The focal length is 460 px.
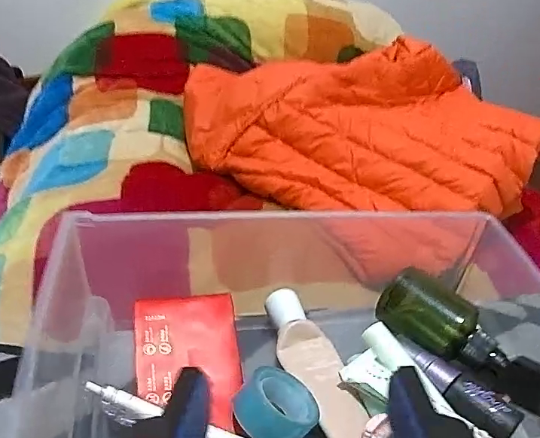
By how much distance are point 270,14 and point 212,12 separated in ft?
0.359

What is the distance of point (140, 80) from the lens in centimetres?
70.7

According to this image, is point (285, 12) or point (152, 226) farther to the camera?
point (285, 12)

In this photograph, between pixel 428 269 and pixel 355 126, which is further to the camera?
pixel 355 126

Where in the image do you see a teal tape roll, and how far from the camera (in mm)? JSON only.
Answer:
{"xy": [275, 405], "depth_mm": 207}

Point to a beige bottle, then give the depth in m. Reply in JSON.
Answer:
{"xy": [320, 371], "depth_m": 0.236}

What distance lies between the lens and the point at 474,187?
19.22 inches

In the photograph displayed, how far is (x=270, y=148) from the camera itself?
545 millimetres

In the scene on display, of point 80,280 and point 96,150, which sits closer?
point 80,280

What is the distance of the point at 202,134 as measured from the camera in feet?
1.965

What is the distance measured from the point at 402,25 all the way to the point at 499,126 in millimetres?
1360

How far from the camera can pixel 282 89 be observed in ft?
1.900

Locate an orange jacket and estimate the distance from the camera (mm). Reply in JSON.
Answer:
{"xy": [361, 138], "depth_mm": 539}

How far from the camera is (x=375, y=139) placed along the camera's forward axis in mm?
537

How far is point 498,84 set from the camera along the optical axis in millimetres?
1957

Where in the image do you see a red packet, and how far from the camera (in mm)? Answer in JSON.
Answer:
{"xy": [188, 348], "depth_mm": 227}

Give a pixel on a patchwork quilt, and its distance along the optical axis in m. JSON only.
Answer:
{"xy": [120, 138], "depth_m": 0.610}

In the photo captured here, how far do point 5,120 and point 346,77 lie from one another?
606 mm

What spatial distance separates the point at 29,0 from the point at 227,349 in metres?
1.656

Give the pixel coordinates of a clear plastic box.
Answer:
(53,318)

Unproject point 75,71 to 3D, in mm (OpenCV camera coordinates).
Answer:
(-324, -251, 698)

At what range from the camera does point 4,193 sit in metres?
0.629

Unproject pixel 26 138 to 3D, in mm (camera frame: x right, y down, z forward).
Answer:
(-392, -136, 667)
